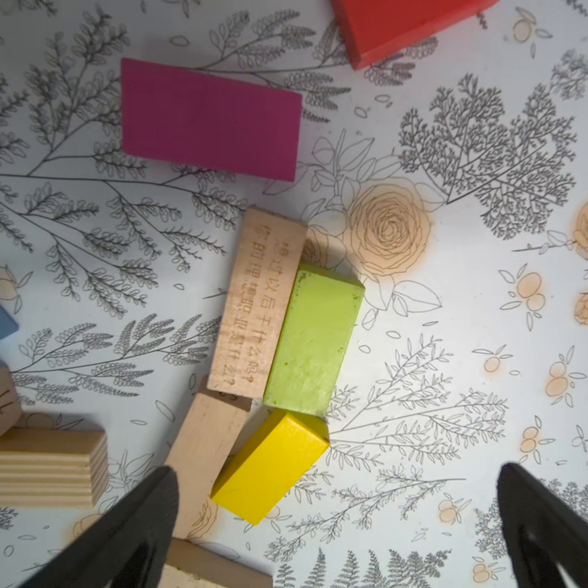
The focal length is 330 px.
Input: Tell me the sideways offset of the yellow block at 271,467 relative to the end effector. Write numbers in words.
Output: Thirty millimetres to the left.
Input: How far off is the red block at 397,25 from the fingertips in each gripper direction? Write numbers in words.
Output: Twenty-two millimetres to the right; one hundred thirteen millimetres up; seventy-eight millimetres forward.
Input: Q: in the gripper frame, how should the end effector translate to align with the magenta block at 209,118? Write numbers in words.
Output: Forty-three millimetres to the left; eighty-seven millimetres up.
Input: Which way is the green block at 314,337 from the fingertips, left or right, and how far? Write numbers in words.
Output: Eight millimetres to the left.
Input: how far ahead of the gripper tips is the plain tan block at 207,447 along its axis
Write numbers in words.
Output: Forty-two millimetres.
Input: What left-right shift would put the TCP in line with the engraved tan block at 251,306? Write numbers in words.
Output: Thirty-three millimetres to the left.
